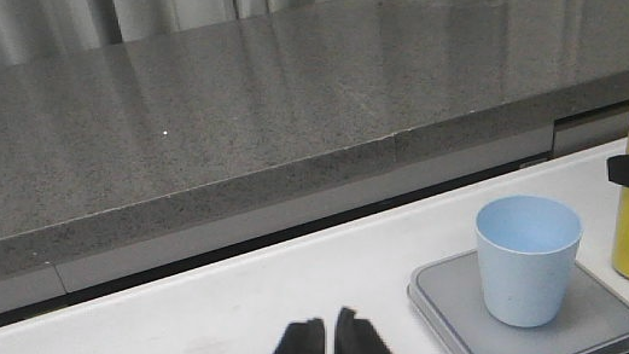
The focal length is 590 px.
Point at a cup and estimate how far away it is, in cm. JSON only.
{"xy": [530, 236], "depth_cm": 47.1}
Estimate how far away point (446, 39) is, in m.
0.885
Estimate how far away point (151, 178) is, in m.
0.620
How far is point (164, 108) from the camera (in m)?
0.787
